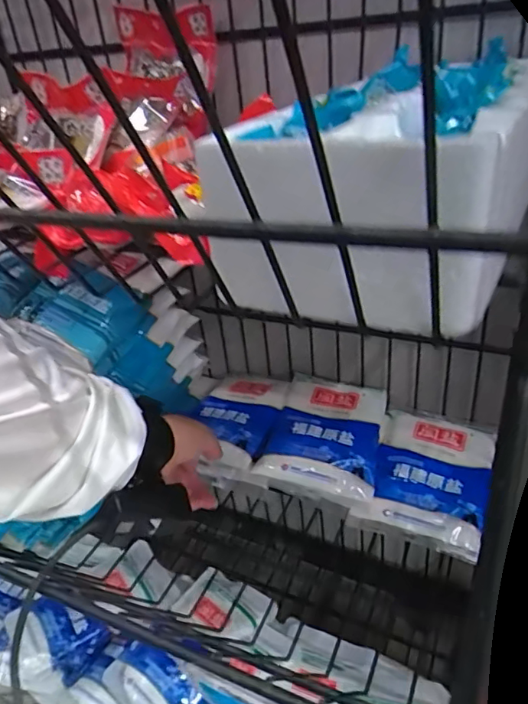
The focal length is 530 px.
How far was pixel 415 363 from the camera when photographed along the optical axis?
0.570m

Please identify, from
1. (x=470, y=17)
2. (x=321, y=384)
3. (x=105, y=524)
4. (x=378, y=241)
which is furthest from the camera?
(x=321, y=384)

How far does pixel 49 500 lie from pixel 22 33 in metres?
0.507

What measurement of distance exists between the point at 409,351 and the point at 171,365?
0.853 feet

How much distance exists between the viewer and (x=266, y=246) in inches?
7.48

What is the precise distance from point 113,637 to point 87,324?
36.2 cm

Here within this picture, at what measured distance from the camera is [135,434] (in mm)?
368

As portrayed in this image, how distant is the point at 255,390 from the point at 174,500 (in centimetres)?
25.1

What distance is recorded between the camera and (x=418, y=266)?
197 millimetres

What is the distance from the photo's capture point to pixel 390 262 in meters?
0.198

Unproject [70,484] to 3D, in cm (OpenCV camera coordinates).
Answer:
(-12.2, 8.4, 33.1)

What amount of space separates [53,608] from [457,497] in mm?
459

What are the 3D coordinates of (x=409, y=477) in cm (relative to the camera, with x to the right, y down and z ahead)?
(14.1, 12.2, 51.1)

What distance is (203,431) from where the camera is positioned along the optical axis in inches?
17.95

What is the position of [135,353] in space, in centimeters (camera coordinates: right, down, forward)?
(-12.6, 0.1, 51.7)

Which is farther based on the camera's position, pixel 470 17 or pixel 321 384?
pixel 321 384

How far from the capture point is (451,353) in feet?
1.781

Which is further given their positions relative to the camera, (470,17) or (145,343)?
(145,343)

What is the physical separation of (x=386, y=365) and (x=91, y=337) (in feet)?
1.040

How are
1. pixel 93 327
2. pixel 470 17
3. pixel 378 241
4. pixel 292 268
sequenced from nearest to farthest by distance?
pixel 378 241 < pixel 292 268 < pixel 470 17 < pixel 93 327

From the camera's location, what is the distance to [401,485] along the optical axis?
0.505 metres

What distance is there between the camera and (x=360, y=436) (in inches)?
21.63
